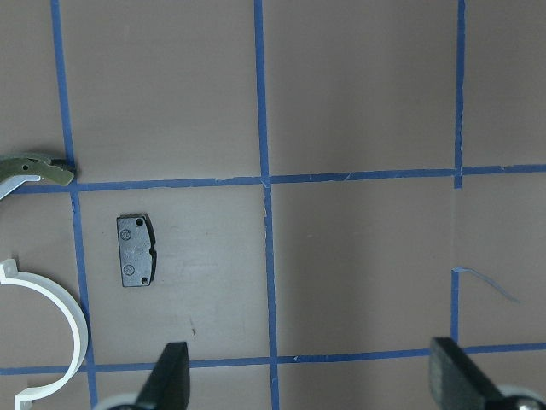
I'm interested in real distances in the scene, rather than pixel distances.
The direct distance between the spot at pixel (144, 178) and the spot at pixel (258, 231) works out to sixteen centimetres.
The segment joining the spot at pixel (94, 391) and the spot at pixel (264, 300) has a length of twenty-six centimetres.
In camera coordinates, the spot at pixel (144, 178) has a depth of forty-nine centimetres.
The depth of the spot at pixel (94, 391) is fifty-three centimetres.
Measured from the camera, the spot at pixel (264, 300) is fifty-one centimetres away.
